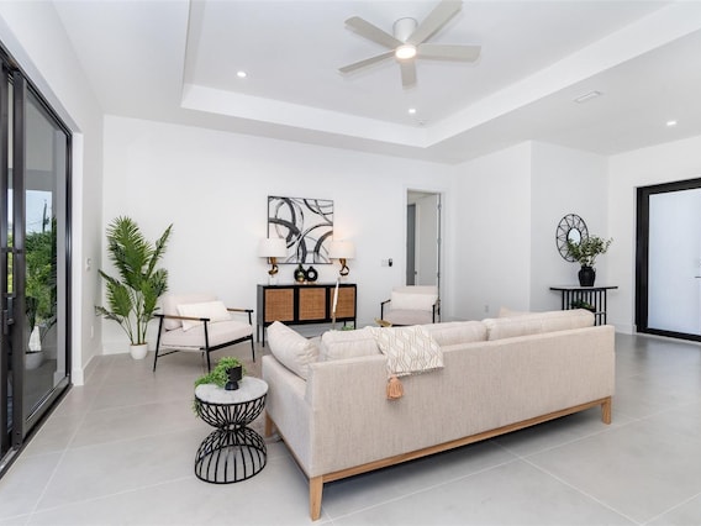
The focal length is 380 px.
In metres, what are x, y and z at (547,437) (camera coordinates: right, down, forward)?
(1.34, 1.19, 2.62)

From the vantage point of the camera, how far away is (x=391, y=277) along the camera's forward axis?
6.47 meters

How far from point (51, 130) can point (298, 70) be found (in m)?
2.37

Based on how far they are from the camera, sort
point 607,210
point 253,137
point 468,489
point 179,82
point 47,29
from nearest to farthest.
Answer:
point 468,489, point 47,29, point 179,82, point 253,137, point 607,210

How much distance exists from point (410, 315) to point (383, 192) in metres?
2.24

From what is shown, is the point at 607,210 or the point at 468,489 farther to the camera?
the point at 607,210

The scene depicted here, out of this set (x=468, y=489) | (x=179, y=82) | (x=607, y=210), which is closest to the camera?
(x=468, y=489)

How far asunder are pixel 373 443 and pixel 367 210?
469cm

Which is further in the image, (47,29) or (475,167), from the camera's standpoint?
(475,167)

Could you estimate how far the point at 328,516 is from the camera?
179 centimetres

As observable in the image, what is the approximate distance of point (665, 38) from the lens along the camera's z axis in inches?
123

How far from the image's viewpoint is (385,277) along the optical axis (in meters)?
6.42

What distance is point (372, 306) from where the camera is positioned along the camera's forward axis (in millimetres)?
6298

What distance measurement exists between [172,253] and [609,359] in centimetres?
480

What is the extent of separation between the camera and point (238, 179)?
534 centimetres

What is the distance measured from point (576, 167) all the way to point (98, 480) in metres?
7.04

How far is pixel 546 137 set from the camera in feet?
18.1

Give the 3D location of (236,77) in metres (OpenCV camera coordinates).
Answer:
(-1.28, -2.08, 4.25)

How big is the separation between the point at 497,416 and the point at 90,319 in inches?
160

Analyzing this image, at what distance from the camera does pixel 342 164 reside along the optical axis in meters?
6.04

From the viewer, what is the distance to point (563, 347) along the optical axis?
258cm

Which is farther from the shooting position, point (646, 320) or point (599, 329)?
point (646, 320)

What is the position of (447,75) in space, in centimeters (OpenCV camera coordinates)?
(107, -207, 424)
